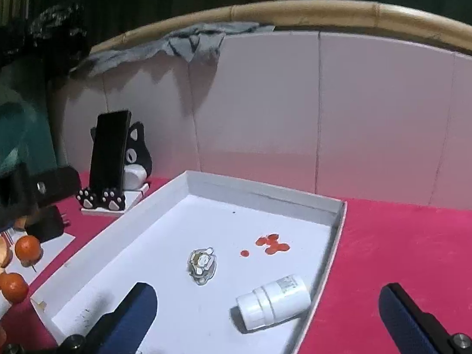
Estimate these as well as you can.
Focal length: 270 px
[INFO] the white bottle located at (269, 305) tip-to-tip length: 6.0cm
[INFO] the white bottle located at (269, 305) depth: 21.0cm
